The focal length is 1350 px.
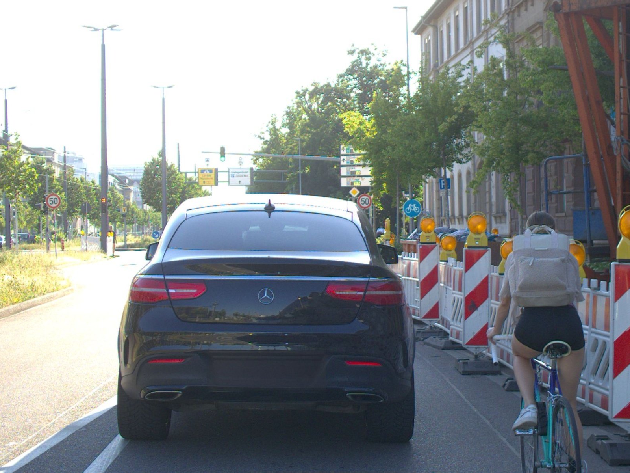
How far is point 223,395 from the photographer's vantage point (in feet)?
27.5

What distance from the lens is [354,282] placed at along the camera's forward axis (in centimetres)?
836

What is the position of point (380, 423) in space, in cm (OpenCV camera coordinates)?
(44, 123, 892)

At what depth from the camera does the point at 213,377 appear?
27.2 ft

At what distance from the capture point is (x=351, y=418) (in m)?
9.20

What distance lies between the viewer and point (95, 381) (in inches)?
512

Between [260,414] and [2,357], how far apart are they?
7.44 meters

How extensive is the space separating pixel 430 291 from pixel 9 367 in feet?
20.1

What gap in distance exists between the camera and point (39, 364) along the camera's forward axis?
14.5m

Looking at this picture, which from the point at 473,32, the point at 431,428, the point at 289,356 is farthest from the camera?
the point at 473,32

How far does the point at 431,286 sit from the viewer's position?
18.1m

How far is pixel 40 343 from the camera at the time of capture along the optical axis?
1712 cm

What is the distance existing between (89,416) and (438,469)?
128 inches

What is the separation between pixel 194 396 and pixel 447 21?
202 feet

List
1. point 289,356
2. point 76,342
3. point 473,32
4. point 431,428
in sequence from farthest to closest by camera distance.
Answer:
point 473,32 > point 76,342 > point 431,428 > point 289,356

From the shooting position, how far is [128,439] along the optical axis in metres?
9.00

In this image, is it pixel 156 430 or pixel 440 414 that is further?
pixel 440 414

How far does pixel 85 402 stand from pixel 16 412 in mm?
777

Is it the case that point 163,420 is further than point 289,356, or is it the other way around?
point 163,420

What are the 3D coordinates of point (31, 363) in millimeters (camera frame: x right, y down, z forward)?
(-3082, 1368, 14694)

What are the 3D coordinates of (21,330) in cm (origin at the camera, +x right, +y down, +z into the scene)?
(-419, 133, 1925)

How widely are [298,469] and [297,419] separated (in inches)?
21.6

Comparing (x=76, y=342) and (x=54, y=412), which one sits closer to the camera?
(x=54, y=412)
